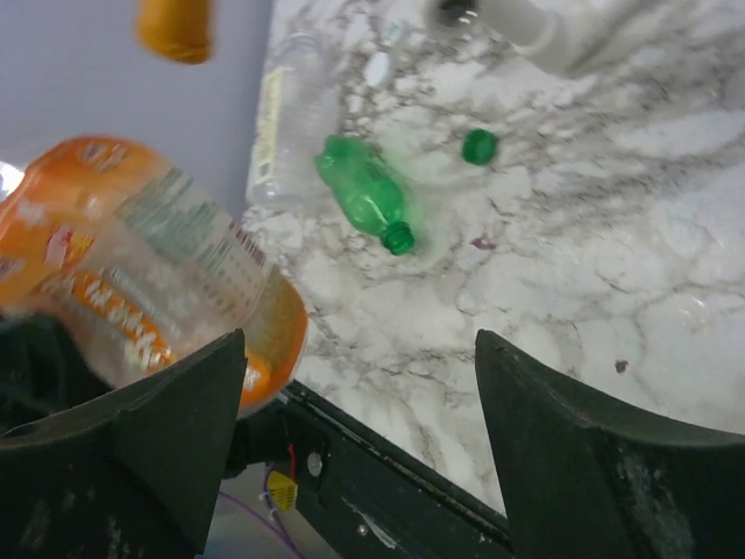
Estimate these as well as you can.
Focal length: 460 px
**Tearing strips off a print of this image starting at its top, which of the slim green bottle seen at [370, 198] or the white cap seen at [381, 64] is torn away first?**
the white cap

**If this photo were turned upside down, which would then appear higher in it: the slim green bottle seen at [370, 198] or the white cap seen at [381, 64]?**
the slim green bottle

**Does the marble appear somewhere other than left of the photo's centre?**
yes

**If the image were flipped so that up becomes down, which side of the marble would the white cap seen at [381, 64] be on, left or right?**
left

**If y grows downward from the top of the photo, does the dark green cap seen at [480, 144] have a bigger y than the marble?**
no

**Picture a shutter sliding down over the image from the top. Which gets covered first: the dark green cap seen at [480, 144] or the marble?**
the dark green cap

